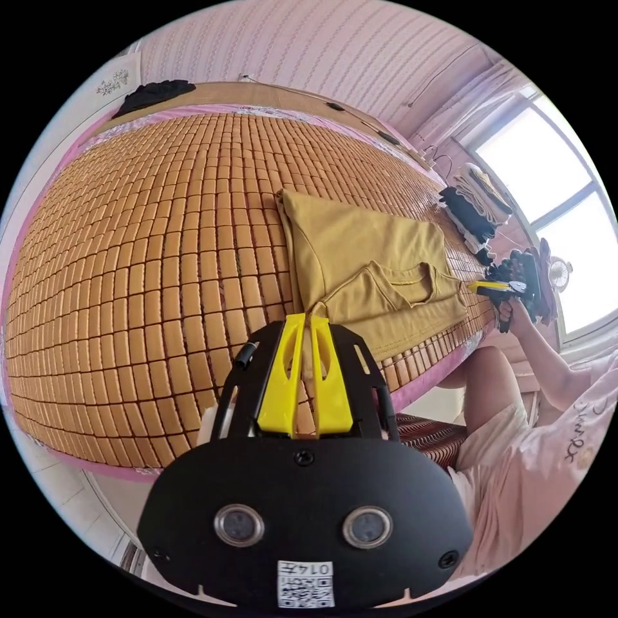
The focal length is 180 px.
The range from the camera to point (347, 163) is 15 inches.
The range from the camera to point (393, 305) is 11 inches.
The range from the camera to point (333, 286) is 10 inches.
The range from the camera to point (369, 223) is 13 inches.
The range from the camera to point (354, 206) is 13 inches.
The range from the camera to point (428, 246) is 15 inches.
The distance from the camera to point (252, 214) is 9 inches.
